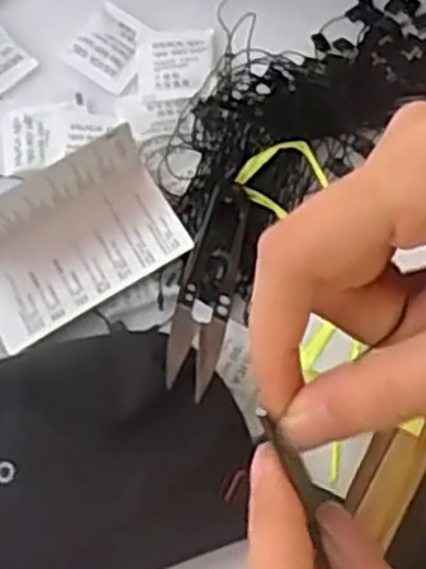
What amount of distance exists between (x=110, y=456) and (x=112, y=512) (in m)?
0.020

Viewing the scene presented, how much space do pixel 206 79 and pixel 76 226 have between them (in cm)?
9.5

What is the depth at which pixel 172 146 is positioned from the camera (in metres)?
0.407

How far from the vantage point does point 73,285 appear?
0.390 meters

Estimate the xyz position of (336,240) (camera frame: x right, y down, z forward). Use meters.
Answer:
(0.028, -0.010, 0.200)

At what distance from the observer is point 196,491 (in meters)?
0.346

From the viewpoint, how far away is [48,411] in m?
0.340

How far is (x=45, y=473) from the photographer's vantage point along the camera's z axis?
0.339 meters

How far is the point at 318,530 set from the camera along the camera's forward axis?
0.223 meters

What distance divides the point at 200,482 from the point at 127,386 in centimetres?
4.5

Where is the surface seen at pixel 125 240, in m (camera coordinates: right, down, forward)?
(-0.039, -0.021, 0.396)

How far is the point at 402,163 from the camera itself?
194 millimetres

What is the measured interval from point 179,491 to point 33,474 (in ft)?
0.176

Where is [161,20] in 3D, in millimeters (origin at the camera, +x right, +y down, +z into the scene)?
(-27, -135, 437)

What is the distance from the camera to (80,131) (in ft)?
1.358

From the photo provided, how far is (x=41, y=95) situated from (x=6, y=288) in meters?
0.099

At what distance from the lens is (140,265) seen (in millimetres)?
389
